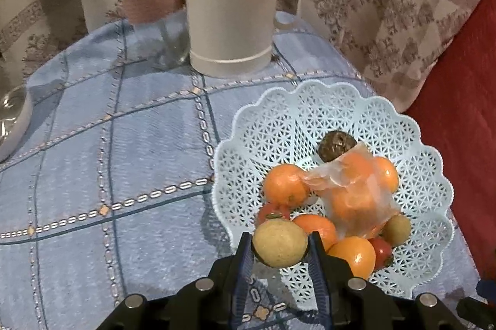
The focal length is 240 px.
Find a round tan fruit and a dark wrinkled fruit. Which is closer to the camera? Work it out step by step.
Round tan fruit: at (280, 243), depth ≈ 10.9 cm
Dark wrinkled fruit: at (336, 145), depth ≈ 22.5 cm
Comparison: 10.9 < 22.5
Closer to the camera: round tan fruit
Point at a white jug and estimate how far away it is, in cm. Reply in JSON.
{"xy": [230, 8], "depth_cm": 21.4}
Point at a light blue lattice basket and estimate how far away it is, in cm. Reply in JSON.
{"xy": [415, 141], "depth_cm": 22.1}
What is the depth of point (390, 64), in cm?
61.7
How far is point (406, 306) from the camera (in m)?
0.068
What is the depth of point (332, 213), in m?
0.186
